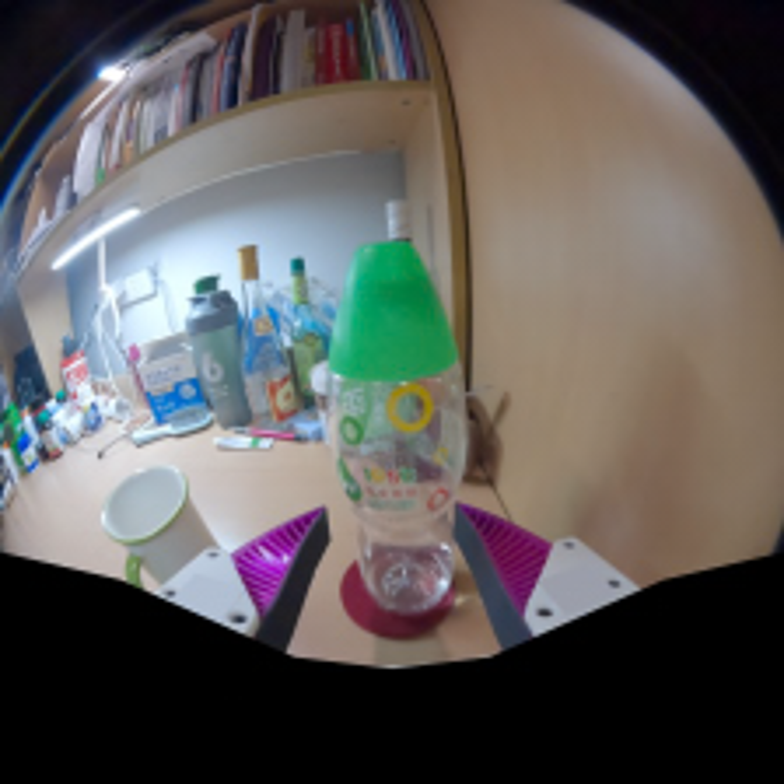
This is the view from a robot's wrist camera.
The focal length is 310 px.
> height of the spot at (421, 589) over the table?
Approx. 4.9 cm.
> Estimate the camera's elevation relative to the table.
Approx. 23.4 cm.
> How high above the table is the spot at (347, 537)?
Approx. 0.0 cm.
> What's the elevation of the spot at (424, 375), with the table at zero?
Approx. 19.2 cm.
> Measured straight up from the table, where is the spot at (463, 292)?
Approx. 19.2 cm.
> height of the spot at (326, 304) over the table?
Approx. 16.8 cm.
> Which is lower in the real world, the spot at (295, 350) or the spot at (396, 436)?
The spot at (295, 350).
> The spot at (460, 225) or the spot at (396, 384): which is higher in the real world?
The spot at (460, 225).
